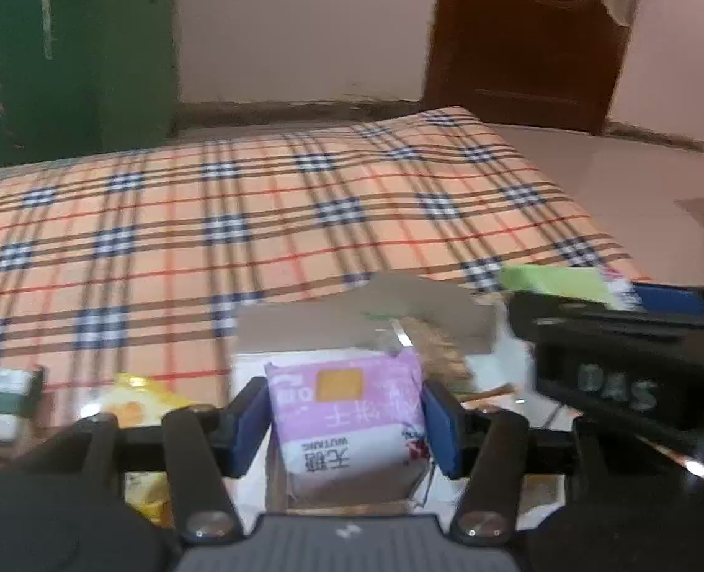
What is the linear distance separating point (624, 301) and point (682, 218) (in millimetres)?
1685

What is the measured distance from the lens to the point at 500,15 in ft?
4.560

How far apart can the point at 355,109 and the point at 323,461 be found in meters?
1.558

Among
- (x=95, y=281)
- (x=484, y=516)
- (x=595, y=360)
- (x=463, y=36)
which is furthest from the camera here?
(x=463, y=36)

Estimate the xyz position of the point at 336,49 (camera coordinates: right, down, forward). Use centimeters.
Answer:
(-5.0, -77.9, 138.5)

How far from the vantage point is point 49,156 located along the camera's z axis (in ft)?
1.940

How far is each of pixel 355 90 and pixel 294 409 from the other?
1.545 m

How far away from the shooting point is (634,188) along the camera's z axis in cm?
149.4

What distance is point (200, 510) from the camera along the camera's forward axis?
6.2 cm

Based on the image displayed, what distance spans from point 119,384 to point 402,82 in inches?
60.42

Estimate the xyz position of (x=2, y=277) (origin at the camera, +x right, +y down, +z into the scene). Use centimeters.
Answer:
(-28.8, -0.5, 30.1)

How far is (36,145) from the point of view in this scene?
57.2 cm

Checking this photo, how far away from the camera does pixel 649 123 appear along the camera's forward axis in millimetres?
1852

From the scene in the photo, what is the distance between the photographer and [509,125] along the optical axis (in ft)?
5.614

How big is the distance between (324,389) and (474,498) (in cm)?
7.7

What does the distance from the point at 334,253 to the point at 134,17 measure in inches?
28.48

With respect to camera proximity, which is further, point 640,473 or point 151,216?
point 151,216

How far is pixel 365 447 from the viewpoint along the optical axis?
124 mm

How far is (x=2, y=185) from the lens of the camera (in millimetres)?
409

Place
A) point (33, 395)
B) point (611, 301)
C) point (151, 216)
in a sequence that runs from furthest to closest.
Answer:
point (151, 216) → point (33, 395) → point (611, 301)

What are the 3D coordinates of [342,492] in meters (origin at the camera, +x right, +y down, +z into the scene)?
(-0.003, 0.060, 0.125)

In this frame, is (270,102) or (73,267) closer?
(73,267)

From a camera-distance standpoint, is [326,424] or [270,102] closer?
[326,424]
